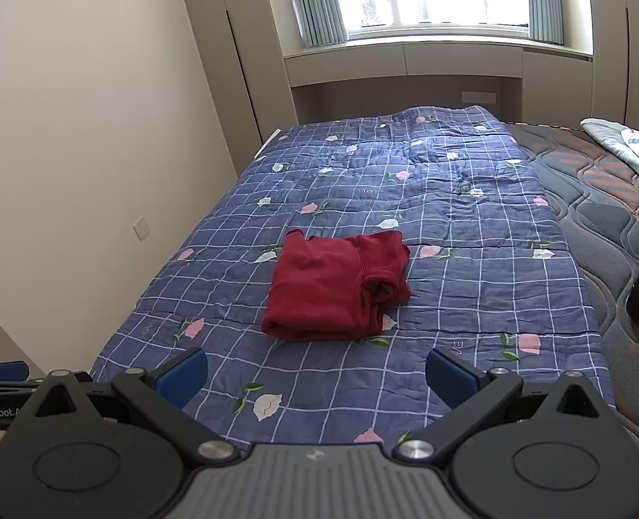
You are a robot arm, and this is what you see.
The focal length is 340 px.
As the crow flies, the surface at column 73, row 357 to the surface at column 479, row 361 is 1.44m.
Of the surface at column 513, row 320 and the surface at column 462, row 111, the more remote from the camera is the surface at column 462, row 111.
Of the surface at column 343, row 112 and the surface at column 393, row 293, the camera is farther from the surface at column 343, row 112.
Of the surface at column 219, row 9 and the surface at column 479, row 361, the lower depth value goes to the surface at column 479, row 361.
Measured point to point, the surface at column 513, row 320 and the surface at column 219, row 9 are 2.13m apart.
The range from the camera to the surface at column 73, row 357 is 1.11m.
